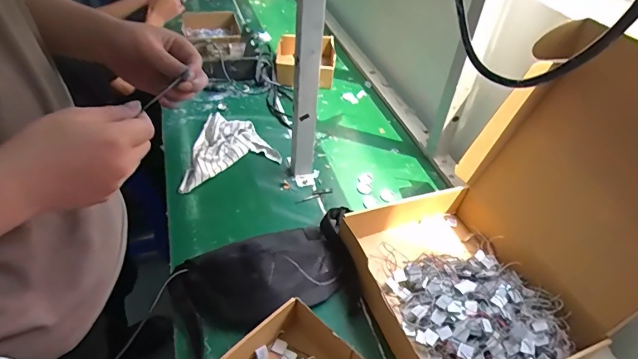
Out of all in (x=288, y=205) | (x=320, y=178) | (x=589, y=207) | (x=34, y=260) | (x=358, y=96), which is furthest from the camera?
(x=358, y=96)

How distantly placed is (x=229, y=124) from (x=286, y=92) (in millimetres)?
247

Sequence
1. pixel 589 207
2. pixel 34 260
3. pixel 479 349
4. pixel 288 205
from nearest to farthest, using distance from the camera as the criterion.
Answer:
pixel 34 260 → pixel 479 349 → pixel 589 207 → pixel 288 205

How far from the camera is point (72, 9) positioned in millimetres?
519

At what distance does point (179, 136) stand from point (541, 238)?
2.848 feet

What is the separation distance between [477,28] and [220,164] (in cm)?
62.0

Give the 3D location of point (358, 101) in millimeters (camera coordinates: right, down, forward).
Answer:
(119, -238, 1245)

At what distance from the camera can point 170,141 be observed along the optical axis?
3.399 feet

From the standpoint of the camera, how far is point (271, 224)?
803 mm

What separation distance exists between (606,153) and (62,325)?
0.85m

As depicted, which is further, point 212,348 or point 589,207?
point 589,207

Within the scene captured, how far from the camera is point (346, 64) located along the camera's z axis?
1393mm

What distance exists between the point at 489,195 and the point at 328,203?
0.33 meters

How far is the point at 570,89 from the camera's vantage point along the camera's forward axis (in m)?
0.71

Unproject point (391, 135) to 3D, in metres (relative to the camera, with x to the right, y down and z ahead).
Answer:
(0.205, -0.123, 1.154)

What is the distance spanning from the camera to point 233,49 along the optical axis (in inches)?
49.62

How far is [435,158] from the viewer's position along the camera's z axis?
102.0 cm

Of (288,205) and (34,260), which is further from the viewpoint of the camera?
(288,205)

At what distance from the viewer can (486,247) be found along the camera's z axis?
77.6 centimetres

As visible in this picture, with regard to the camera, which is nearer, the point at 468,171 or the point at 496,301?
the point at 496,301

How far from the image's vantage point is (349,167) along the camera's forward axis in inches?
39.90

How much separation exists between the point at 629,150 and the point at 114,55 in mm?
784

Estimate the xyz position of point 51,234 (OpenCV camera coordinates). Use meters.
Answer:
(-0.276, 0.057, 0.423)
